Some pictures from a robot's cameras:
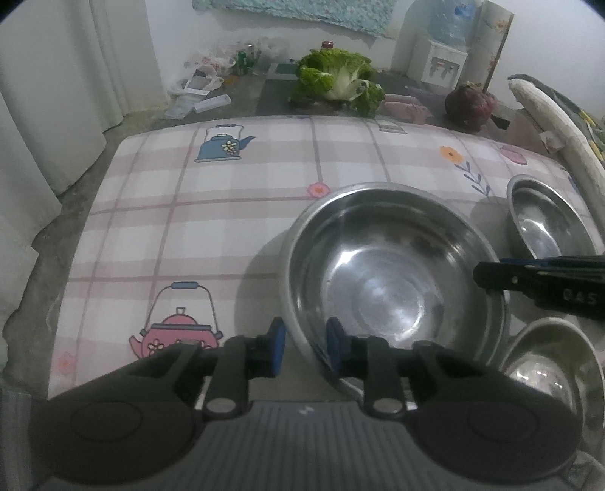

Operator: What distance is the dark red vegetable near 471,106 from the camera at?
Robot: Around 42.2 cm
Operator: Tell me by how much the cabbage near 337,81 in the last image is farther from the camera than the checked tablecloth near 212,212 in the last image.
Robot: Around 16.8 cm
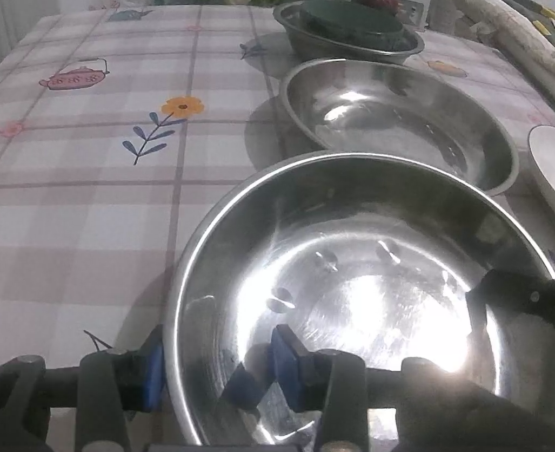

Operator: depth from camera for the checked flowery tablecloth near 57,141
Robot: Around 27.7 cm
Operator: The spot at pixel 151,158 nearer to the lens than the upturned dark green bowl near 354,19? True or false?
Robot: True
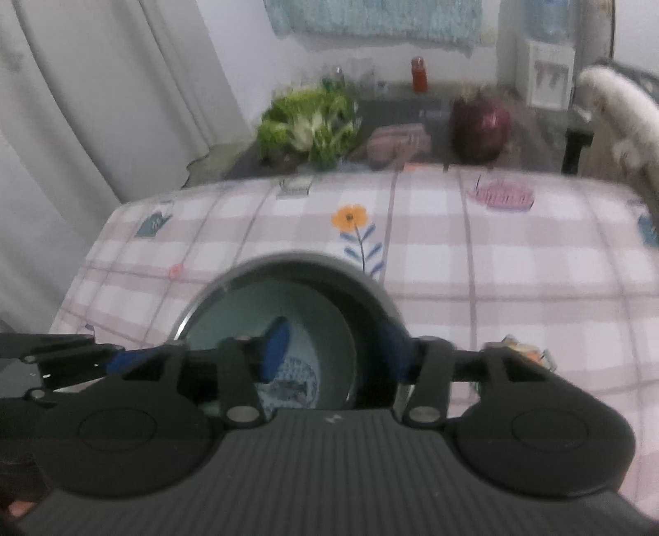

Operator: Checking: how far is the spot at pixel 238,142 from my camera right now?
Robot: Around 158.3 cm
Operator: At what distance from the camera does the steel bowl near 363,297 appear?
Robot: Around 17.2 cm
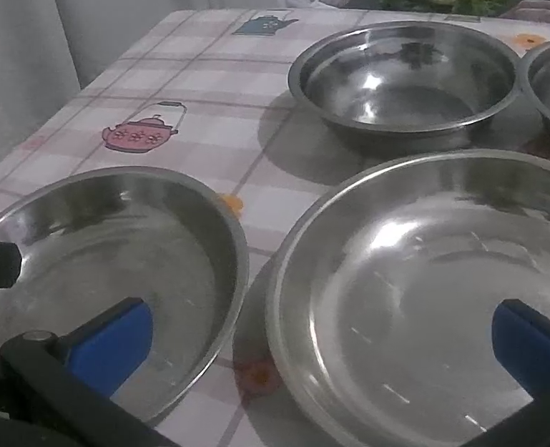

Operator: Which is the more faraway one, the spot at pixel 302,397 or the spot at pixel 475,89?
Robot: The spot at pixel 475,89
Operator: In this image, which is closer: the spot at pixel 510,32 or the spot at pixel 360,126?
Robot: The spot at pixel 360,126
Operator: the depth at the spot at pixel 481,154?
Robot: Around 28.4 cm
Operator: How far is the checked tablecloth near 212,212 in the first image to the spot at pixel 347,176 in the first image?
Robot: Around 14.1 cm
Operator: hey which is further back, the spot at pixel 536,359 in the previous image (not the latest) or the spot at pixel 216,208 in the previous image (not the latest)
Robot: The spot at pixel 216,208 in the previous image (not the latest)
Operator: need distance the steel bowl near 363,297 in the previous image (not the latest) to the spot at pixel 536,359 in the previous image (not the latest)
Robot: Around 13.7 cm
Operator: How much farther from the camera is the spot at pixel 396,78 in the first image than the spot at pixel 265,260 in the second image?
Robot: 38.5 cm
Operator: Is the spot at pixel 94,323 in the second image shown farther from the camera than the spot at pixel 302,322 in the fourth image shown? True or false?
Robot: False
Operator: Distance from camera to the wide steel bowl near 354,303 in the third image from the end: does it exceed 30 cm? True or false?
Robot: False
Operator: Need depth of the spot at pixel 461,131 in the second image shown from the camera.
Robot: Around 33.5 cm
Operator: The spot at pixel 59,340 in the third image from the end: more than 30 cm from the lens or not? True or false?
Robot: False
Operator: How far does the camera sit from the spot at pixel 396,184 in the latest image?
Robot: Around 29.3 cm
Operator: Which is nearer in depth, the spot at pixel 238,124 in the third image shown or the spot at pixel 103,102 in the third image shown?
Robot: The spot at pixel 103,102 in the third image shown
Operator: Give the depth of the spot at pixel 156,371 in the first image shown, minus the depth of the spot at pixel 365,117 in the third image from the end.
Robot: -26.8 cm
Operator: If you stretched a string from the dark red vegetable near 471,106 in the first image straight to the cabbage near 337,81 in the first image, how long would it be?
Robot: Around 26.8 cm
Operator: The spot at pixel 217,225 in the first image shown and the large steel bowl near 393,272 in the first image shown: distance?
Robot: Around 15.4 cm
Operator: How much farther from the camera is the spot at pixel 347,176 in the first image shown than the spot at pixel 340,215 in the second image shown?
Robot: 7.4 cm
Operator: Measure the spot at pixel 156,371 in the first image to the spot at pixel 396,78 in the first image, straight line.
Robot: Around 74.5 cm
